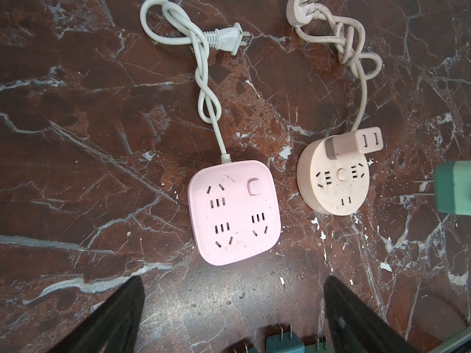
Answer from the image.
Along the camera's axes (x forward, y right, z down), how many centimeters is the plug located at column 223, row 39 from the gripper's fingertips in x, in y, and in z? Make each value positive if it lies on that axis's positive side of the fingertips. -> (13.4, -1.3, -19.8)
